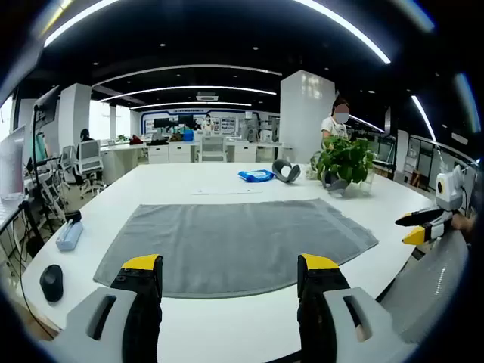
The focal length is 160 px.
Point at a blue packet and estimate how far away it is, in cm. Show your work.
Pixel: (258, 175)
Opposite edges: (239, 175), (274, 175)
Size in pixels = 274 - 239 = 35 px
Physical size ≈ 19.1 cm
Distance = focal length · physical size / size in pixels = 160 · 19.1 / 35 = 87.3 cm
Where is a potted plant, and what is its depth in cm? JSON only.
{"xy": [343, 159], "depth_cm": 66.6}
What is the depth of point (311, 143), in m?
3.179
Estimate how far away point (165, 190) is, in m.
0.628
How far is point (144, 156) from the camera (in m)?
3.097
